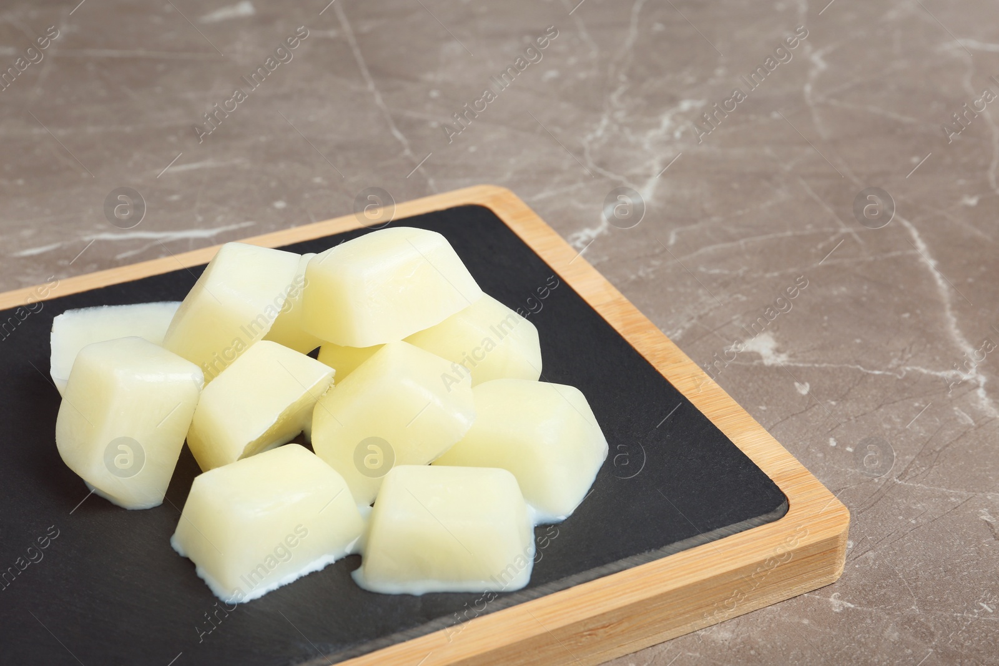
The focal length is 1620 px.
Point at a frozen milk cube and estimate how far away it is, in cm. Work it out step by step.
Position in the image: (266, 522)
Edges: (176, 550), (349, 494)
Size in pixels = √((349 - 176)² + (550 - 494)²) = 182 px
Real size ≈ 3.4 cm
Depth = focal length × real size / size in pixels = 1620 × 3.4 / 182 = 30.3 cm
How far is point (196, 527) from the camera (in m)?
0.30
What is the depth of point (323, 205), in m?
0.44
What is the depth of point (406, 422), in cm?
31.4
